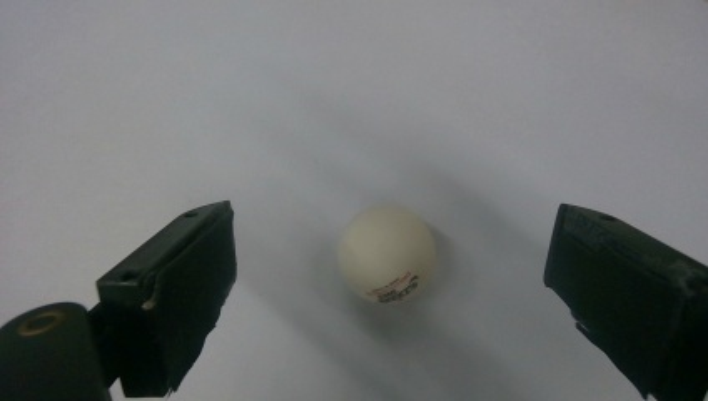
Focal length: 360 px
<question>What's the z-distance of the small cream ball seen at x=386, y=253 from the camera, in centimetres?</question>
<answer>13.4 centimetres.</answer>
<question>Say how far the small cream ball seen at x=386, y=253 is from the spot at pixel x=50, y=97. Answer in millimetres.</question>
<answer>They're about 209 millimetres apart.</answer>
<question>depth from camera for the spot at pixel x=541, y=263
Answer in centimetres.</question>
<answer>The depth is 17.0 centimetres.</answer>
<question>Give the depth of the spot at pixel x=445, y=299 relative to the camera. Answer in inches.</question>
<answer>About 6.4 inches from the camera.</answer>
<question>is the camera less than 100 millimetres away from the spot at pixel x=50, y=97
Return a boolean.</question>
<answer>False</answer>
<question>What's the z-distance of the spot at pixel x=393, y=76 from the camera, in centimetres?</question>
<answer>That's 20.8 centimetres.</answer>
